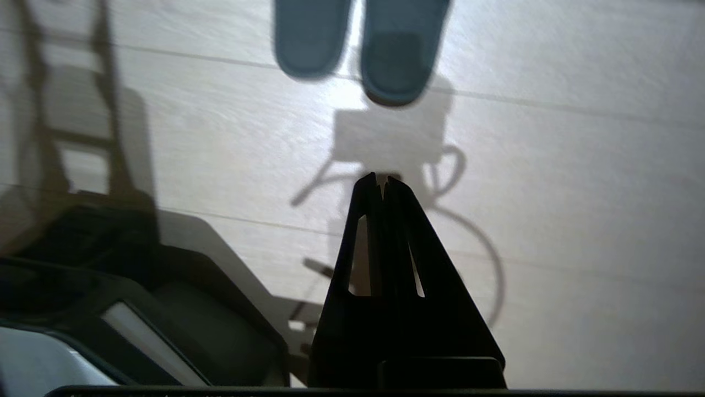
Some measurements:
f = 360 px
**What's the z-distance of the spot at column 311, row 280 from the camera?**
0.488 m

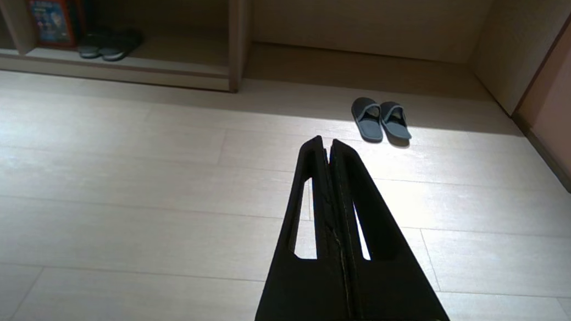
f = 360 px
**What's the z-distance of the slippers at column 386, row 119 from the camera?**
1.338 m

